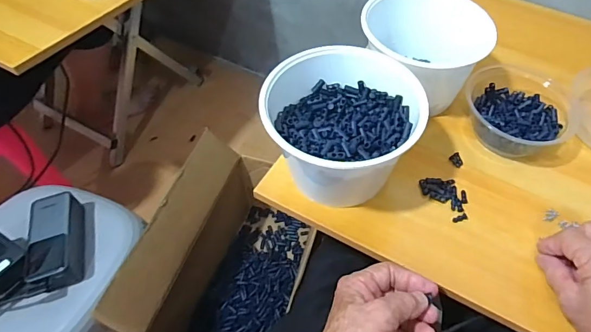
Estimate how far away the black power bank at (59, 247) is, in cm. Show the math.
Opposite edges: (55, 194), (55, 290)
Real size ≈ 13.9 cm
Size in the image = 290 - 194 = 96 px
Focal length ≈ 410 px
Distance from the camera = focal length * real size / size in the image = 410 * 13.9 / 96 = 59.4 cm
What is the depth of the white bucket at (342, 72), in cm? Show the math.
Opposite edges: (258, 115), (428, 115)
Real size ≈ 19.3 cm
Size in the image = 428 - 258 = 170 px
Distance from the camera = focal length * real size / size in the image = 410 * 19.3 / 170 = 46.5 cm
